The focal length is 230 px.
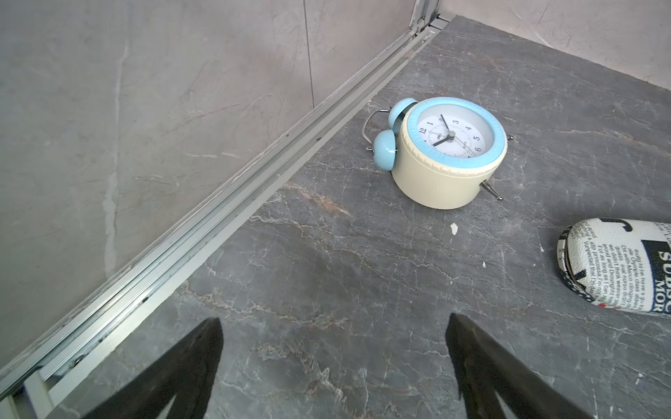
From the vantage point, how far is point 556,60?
316mm

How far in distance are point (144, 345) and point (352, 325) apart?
0.148 metres

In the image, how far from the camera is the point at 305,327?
0.170 meters

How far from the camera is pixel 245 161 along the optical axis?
0.289 metres

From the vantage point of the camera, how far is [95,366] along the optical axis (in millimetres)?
161

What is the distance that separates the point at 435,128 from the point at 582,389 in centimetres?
19.3

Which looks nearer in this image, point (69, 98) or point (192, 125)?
point (69, 98)

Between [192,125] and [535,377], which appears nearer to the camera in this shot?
[535,377]

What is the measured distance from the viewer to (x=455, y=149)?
0.186 m

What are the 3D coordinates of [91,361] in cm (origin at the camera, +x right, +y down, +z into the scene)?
(-16.9, 10.5, 16.2)

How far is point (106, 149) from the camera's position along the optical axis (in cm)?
17.4

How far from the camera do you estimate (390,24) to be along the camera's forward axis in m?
0.365

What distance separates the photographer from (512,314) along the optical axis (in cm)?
17.3

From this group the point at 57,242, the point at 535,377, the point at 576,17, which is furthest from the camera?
the point at 576,17

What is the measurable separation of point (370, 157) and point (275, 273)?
139mm

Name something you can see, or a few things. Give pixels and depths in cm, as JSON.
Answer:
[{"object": "alarm clock", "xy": [450, 152], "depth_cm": 18.5}]

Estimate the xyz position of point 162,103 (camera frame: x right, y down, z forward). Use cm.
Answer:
(-13.8, -7.3, 18.8)

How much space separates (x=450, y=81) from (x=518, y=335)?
0.267 metres
